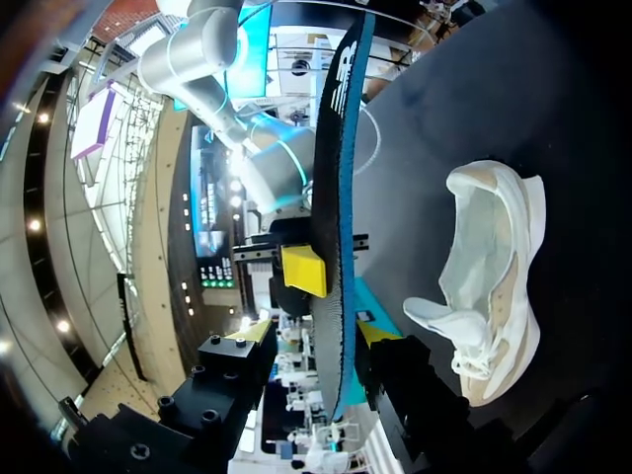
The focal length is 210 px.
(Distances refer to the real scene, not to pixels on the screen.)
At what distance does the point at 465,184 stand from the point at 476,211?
4.4 centimetres

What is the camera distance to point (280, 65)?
260.9cm

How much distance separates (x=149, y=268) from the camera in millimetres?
4414

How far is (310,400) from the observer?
140.95 inches

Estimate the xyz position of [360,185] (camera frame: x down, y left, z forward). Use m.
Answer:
(-0.213, -0.175, 0.751)

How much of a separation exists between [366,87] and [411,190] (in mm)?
1031

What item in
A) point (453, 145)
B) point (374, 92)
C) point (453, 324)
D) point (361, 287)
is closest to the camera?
point (453, 324)

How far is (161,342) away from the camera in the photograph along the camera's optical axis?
4.253 metres

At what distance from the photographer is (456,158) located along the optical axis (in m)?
0.261

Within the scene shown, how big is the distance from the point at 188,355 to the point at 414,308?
23.462ft

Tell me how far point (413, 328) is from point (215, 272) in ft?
21.708

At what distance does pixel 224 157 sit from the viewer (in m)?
5.499

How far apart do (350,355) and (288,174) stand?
0.310 metres

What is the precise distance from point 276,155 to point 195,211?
6.421m

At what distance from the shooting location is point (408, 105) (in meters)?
0.370

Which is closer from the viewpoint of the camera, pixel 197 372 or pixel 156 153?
pixel 197 372

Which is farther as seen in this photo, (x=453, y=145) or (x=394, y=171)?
(x=394, y=171)

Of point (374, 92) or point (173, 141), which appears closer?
point (374, 92)

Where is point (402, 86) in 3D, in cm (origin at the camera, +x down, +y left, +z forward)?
(-37.9, -21.5, 37.1)

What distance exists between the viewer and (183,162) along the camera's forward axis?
5.103m

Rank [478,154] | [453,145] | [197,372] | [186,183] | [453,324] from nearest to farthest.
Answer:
1. [197,372]
2. [453,324]
3. [478,154]
4. [453,145]
5. [186,183]

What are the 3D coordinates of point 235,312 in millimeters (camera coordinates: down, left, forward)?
(2304, 2565, 6217)

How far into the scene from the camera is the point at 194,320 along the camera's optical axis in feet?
18.120
